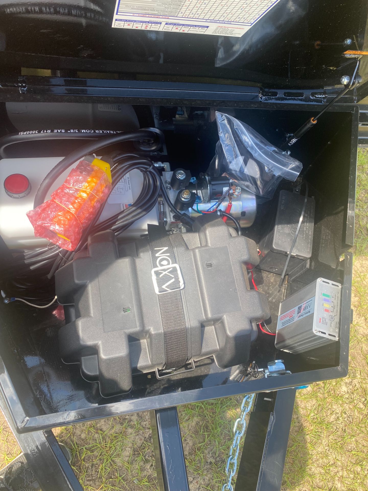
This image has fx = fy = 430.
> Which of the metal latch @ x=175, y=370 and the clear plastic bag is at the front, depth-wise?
metal latch
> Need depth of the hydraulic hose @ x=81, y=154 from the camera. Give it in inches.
31.7
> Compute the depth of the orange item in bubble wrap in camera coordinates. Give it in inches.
30.1
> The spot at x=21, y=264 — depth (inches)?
33.6
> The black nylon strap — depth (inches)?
30.7
